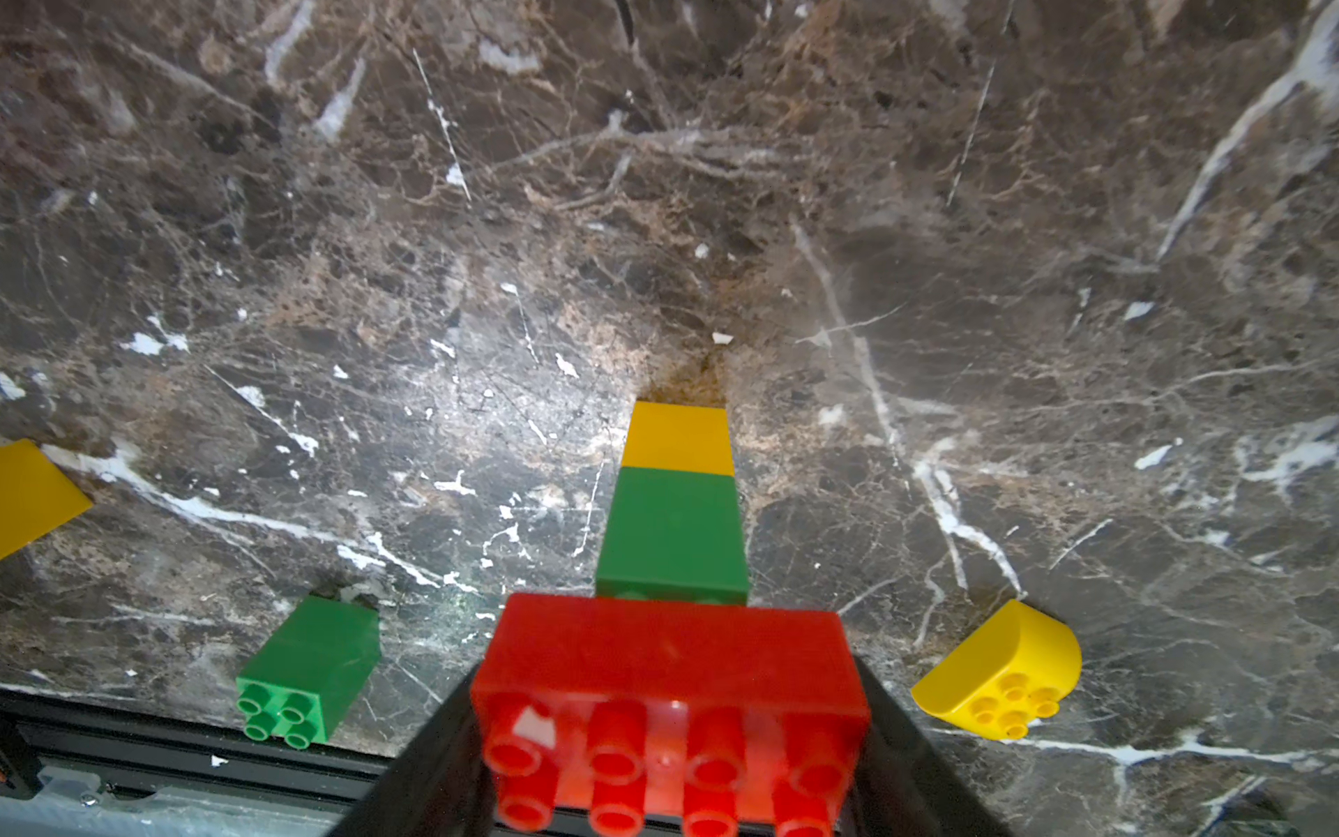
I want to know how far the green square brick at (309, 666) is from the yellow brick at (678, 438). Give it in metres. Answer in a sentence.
The straight-line distance between the green square brick at (309, 666) and the yellow brick at (678, 438) is 0.176 metres.

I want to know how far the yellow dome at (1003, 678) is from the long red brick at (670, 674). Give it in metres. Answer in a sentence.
The straight-line distance between the yellow dome at (1003, 678) and the long red brick at (670, 674) is 0.182 metres.

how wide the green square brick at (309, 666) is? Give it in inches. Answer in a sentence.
In reality, the green square brick at (309, 666) is 1.6 inches wide.

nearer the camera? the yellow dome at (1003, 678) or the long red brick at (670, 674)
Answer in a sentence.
When the yellow dome at (1003, 678) and the long red brick at (670, 674) are compared by distance to the camera, the closer is the long red brick.

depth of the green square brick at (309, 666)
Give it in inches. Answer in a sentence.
The green square brick at (309, 666) lies at roughly 7.3 inches from the camera.

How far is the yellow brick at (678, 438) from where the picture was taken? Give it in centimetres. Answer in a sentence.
From the viewpoint of this photo, the yellow brick at (678, 438) is 14.1 centimetres away.

